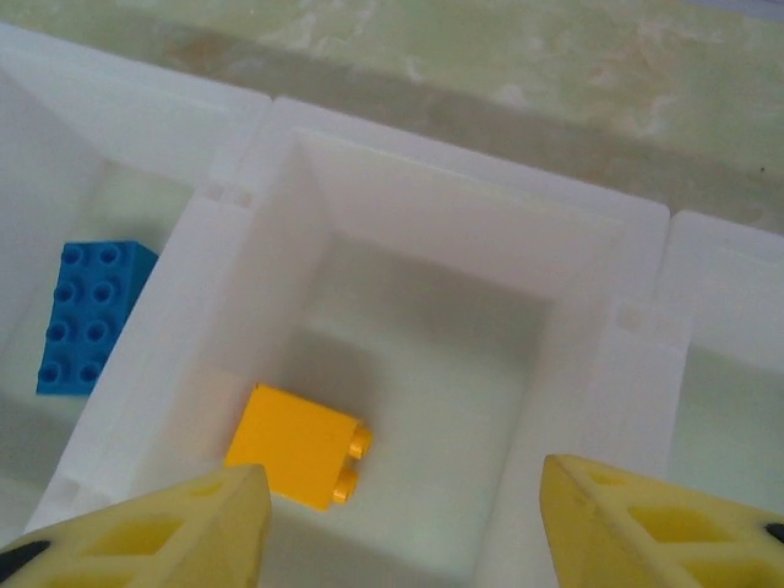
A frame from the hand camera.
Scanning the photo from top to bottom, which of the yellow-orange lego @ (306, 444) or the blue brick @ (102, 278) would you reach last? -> The yellow-orange lego
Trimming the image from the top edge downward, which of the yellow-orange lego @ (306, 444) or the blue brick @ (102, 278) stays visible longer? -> The yellow-orange lego
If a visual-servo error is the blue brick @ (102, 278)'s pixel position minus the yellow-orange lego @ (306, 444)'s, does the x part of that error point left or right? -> Left
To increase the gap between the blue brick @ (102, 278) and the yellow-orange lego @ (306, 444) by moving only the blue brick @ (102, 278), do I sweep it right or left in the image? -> Left
